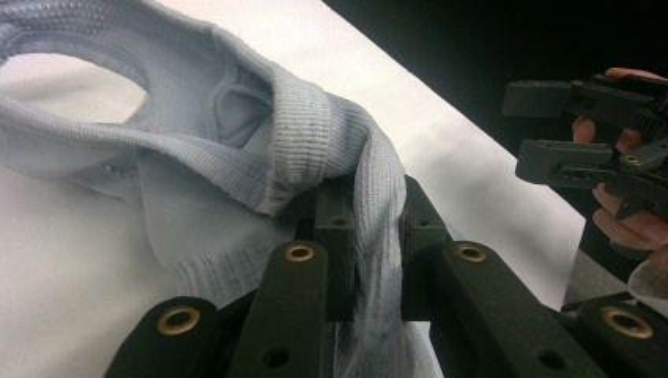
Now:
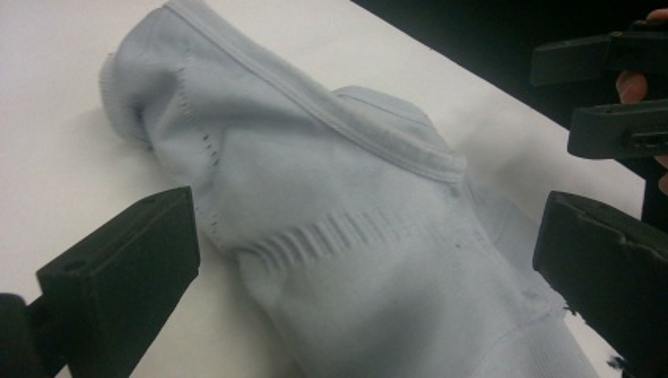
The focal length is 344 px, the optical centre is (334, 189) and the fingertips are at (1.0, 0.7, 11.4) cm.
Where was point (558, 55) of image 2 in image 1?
[528, 92]
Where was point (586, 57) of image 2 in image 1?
[551, 97]
